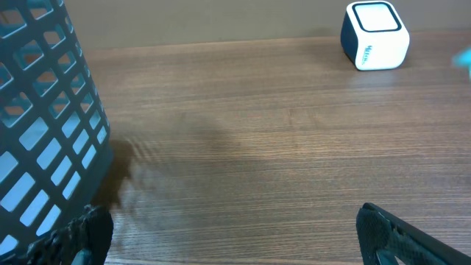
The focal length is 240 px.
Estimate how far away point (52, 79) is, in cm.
21.1
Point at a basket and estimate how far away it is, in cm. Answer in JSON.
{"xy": [56, 154], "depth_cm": 20.5}
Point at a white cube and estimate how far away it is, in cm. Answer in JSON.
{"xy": [375, 34], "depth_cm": 41.4}
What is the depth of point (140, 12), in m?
0.544
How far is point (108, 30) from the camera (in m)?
0.573
